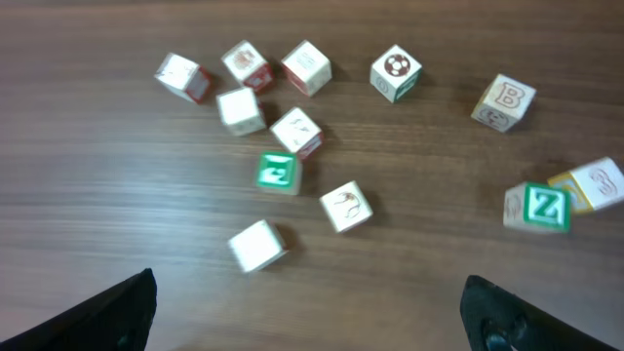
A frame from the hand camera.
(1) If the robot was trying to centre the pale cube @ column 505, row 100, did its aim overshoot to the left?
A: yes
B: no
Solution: A
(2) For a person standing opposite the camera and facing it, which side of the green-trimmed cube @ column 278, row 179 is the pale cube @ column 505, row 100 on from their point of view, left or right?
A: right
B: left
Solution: B
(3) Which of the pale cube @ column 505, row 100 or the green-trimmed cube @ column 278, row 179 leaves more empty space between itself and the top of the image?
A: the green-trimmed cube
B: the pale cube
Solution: A
